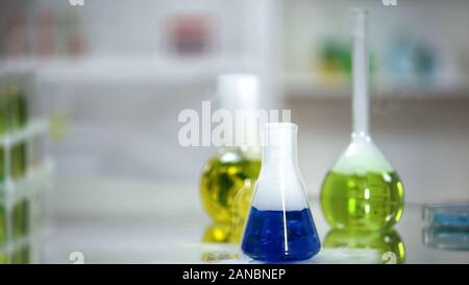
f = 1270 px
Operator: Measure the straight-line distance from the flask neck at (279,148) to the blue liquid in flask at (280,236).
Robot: 0.08 meters
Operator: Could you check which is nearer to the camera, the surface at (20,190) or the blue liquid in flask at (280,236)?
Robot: The blue liquid in flask at (280,236)
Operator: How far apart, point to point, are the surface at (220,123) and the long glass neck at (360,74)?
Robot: 0.16 meters
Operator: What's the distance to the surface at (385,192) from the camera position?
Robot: 1.29 meters
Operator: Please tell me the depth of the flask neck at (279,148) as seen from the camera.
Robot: 1.19 meters
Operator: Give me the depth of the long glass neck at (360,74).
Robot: 1.30 meters
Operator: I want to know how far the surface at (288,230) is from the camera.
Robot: 1.17 meters
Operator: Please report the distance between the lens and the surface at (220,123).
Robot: 1.34 meters
